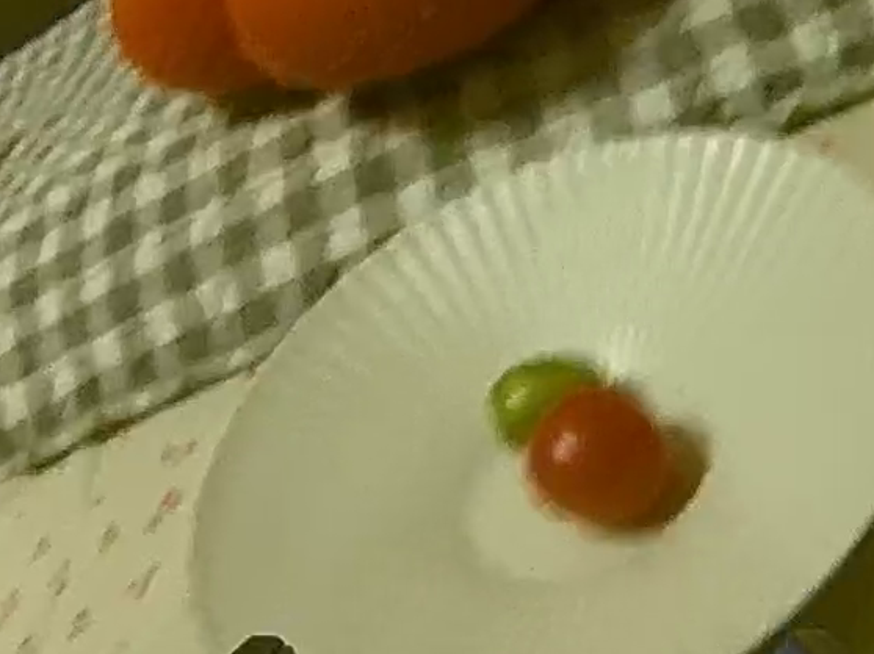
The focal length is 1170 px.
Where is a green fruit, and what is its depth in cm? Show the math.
Location: (533, 387)
Edges: (494, 424), (575, 358)
Apparent span = √((575 − 494)² + (424 − 358)²) = 104 px
Real span ≈ 2.9 cm
Depth = focal length × real span / apparent span = 1170 × 2.9 / 104 = 32.6 cm
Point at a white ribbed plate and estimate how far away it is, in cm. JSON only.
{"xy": [472, 634], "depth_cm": 29.0}
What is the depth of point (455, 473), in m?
0.343
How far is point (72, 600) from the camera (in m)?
0.422
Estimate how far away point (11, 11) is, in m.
0.927
